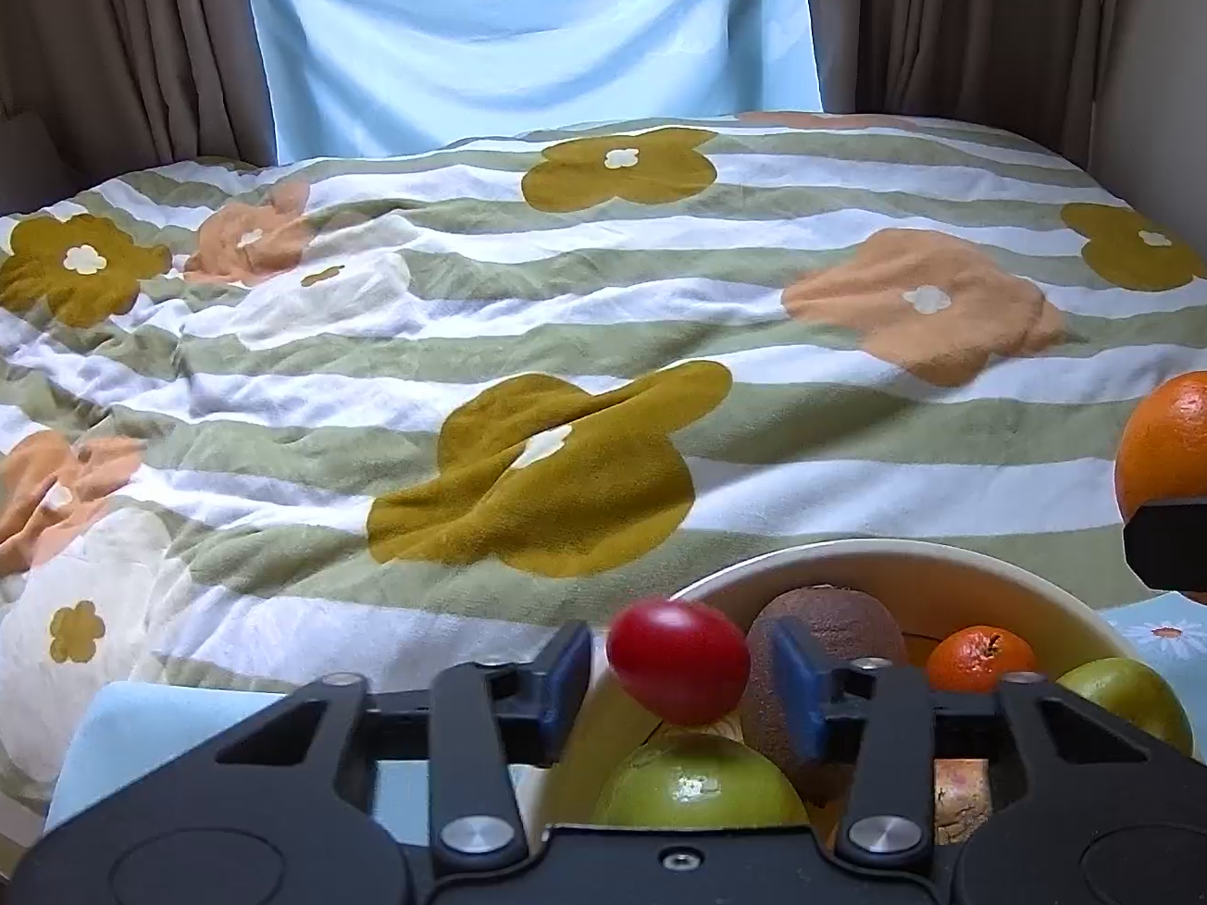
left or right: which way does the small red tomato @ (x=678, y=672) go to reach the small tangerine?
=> right
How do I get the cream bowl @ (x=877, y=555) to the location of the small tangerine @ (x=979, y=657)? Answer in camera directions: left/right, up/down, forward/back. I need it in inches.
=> 1.0 inches right, 1.1 inches down, 0.9 inches back
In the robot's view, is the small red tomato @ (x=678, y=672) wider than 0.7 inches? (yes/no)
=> yes
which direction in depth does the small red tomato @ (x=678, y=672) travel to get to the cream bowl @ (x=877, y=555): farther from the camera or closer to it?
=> farther
